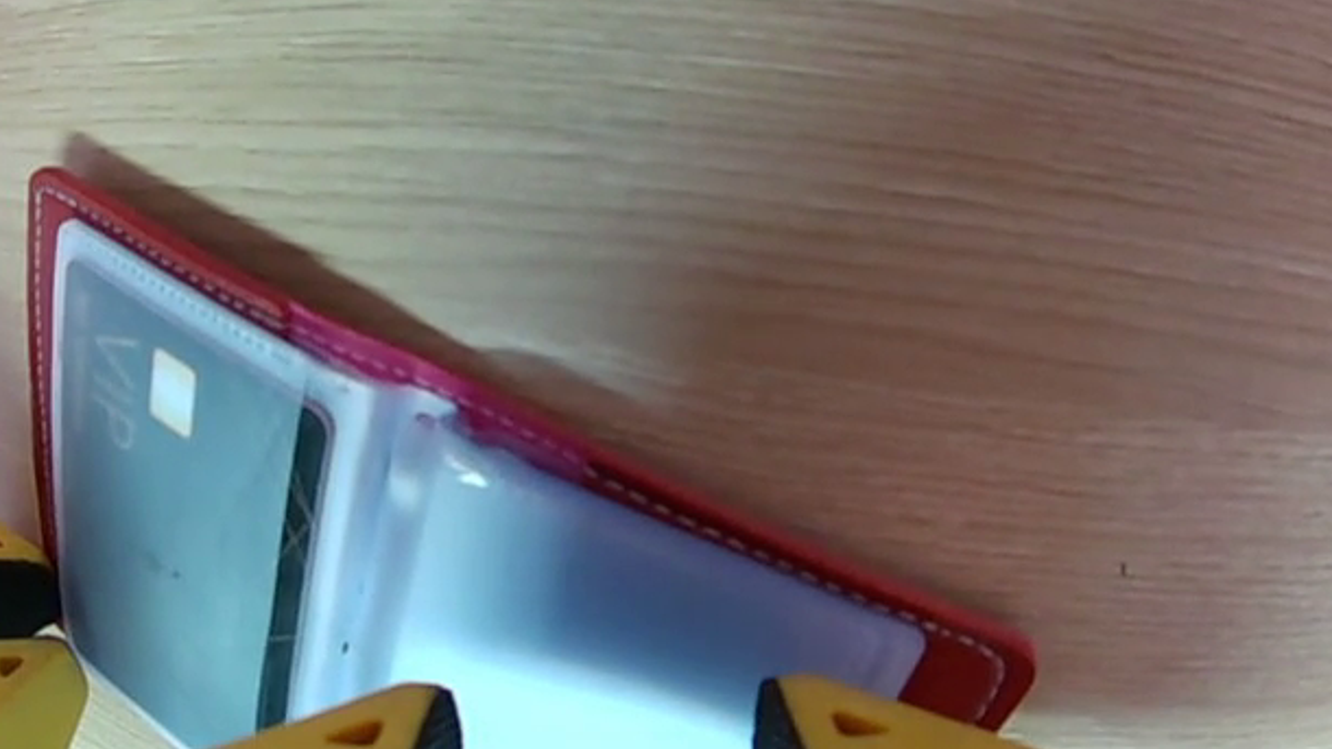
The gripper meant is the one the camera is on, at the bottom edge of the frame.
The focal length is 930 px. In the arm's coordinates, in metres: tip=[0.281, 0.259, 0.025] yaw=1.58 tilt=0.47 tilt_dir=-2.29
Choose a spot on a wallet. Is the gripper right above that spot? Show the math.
Wallet: at (295, 516)
Going straight down, the gripper lands at: (652, 661)
Gap right in the image ≈ -0.048 m
Gap up in the image ≈ 0.011 m
Image right, in the arm's axes = (cos(yaw), sin(yaw)) = (cos(1.58), sin(1.58)) = (-0.009, 1.000)
Image up, in the arm's axes = (-sin(yaw), cos(yaw)) = (-1.000, -0.009)
Move = gap right × image right + gap up × image up = -0.048 × (-0.009, 1.000) + 0.011 × (-1.000, -0.009) = (-0.011, -0.048) m
Target = tip + move = (0.281, 0.259) + (-0.011, -0.048) = (0.270, 0.211) m
Distance to move = √((-0.011)² + (-0.048)²) = 0.049 m
Lined up (within 0.02 m)? 0.049 ≥ 0.02, so no
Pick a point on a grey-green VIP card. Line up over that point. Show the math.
Grey-green VIP card: at (193, 446)
Going straight down, the gripper lands at: (652, 661)
Gap right in the image ≈ -0.067 m
Gap up in the image ≈ 0.019 m
Image right, in the arm's axes = (cos(yaw), sin(yaw)) = (cos(1.58), sin(1.58)) = (-0.009, 1.000)
Image up, in the arm's axes = (-sin(yaw), cos(yaw)) = (-1.000, -0.009)
Move = gap right × image right + gap up × image up = -0.067 × (-0.009, 1.000) + 0.019 × (-1.000, -0.009) = (-0.018, -0.067) m
Target = tip + move = (0.281, 0.259) + (-0.018, -0.067) = (0.263, 0.192) m
Distance to move = √((-0.018)² + (-0.067)²) = 0.069 m
Lined up to begin with (within 0.02 m)? 0.069 ≥ 0.02, so no
